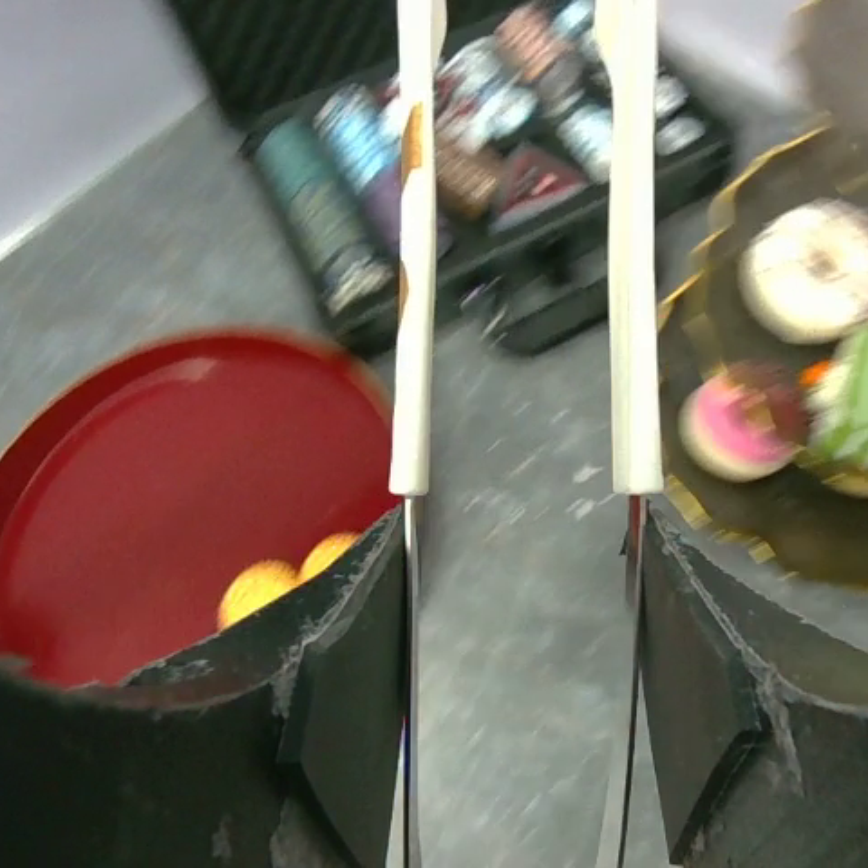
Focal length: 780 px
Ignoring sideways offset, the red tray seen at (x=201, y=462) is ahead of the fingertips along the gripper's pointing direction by 24.1 centimeters.
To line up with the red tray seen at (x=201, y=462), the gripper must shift left.
